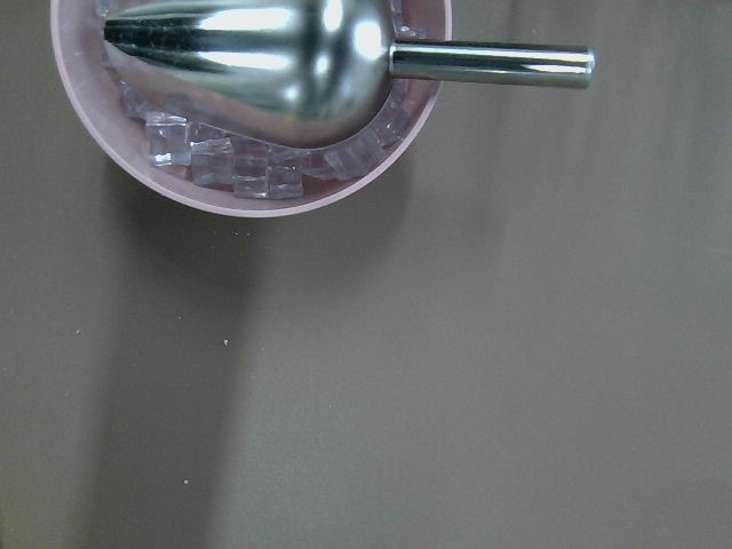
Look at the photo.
> which one is more distant the spot at pixel (267, 347) or the spot at pixel (68, 70)
the spot at pixel (267, 347)
> The spot at pixel (77, 158): less than 200 millimetres from camera? Reply YES or NO.
NO
> Estimate the distance from the camera to the spot at pixel (16, 141). Report lengths in millimeters.
approximately 351 millimetres
> Estimate the distance from the camera to the spot at pixel (198, 496). Report lengths in millimeters.
approximately 359 millimetres
> From where this photo was taken, how far away is the spot at pixel (483, 195)? Report lengths in millimeters.
approximately 370 millimetres
> Say the depth of the spot at pixel (421, 183). Report lengths in millimeters.
approximately 367 millimetres
